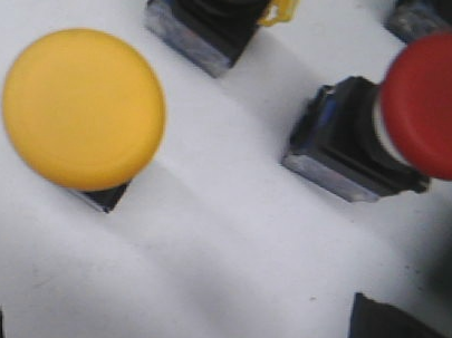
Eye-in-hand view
1. is the yellow button near (82, 102) thinner than 6.6 centimetres across
Write 1 for yes and 0 for no.
1
2. How far off is the yellow button near (82, 102) from whoever took this picture? Answer in a sentence.
The distance between the lens and the yellow button near (82, 102) is 12.7 centimetres.
